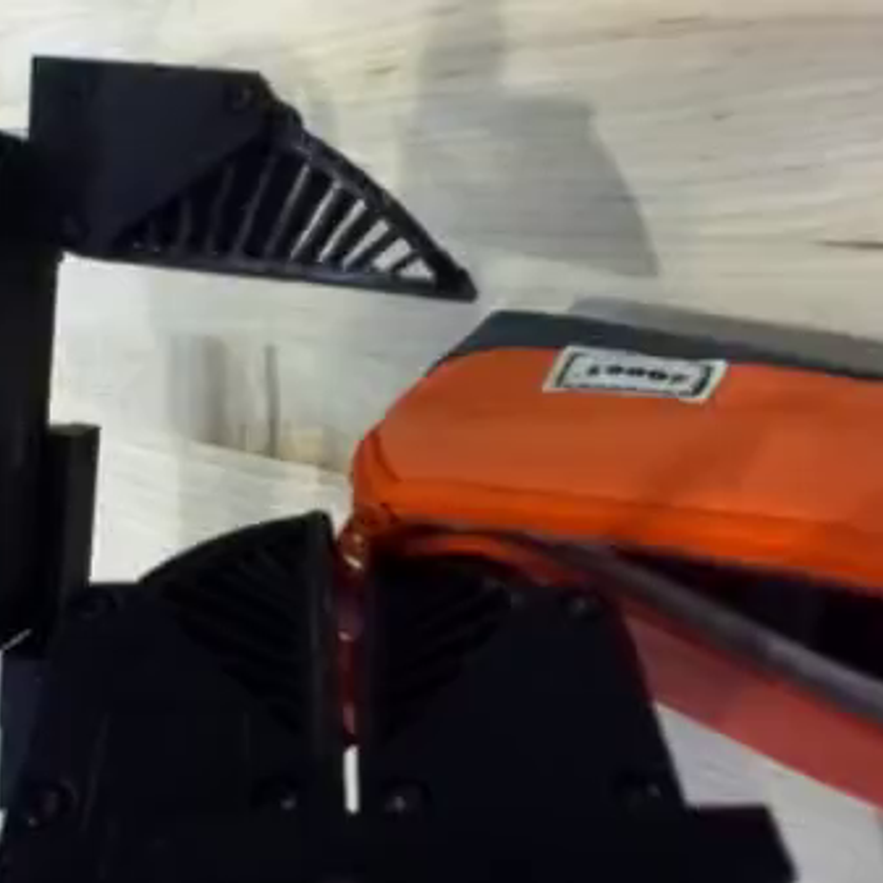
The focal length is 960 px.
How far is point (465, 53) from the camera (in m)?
0.32
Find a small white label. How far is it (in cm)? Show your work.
Location: (593, 368)
Endpoints: (555, 368), (719, 380)
Apparent size = sqrt((719 - 555)**2 + (380 - 368)**2) = 164 px
Real size ~ 3.7 cm
Depth = focal length * real size / apparent size = 960 * 3.7 / 164 = 21.7 cm
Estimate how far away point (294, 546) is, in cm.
16.3
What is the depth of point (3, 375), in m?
0.21
